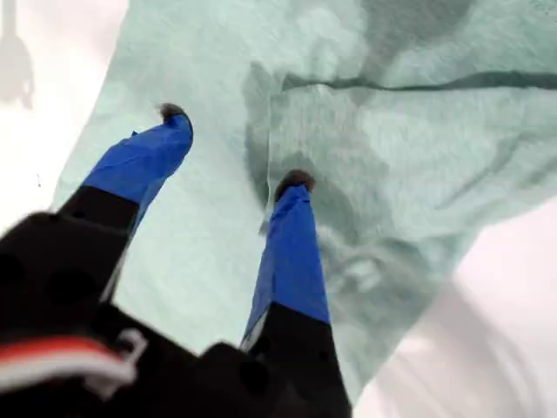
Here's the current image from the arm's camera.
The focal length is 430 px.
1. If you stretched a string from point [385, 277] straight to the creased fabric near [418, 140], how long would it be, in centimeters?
7.2cm
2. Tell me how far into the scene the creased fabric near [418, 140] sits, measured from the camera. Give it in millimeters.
186mm
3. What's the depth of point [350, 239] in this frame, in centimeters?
21.3cm
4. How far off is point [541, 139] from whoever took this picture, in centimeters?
16.7cm
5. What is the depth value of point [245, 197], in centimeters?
25.0cm
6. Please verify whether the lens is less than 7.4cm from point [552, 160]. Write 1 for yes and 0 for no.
0
